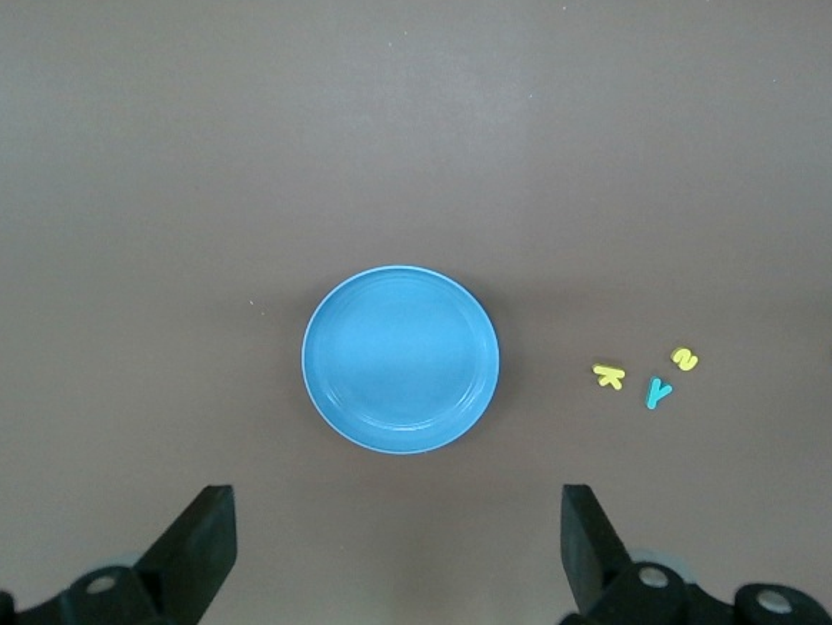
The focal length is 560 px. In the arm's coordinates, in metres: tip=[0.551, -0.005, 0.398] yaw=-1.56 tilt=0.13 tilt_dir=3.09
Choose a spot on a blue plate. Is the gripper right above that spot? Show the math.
Blue plate: at (399, 342)
Spot straight below the gripper: (427, 261)
Offset right in the picture ≈ -0.031 m
Offset up in the picture ≈ -0.084 m
Picture right, in the arm's axes = (cos(yaw), sin(yaw)) = (cos(-1.56), sin(-1.56)) = (0.011, -1.000)
Picture up, in the arm's axes = (-sin(yaw), cos(yaw)) = (1.000, 0.011)
Move = offset right × picture right + offset up × picture up = -0.031 × (0.011, -1.000) + (-0.084) × (1.000, 0.011) = (-0.084, 0.030) m
Target = tip + move = (0.551, -0.005) + (-0.084, 0.030) = (0.467, 0.025) m
Length of the move = √((-0.084)² + 0.030²) = 0.089 m
Lined up (within 0.02 m)? 0.089 ≥ 0.02, so no
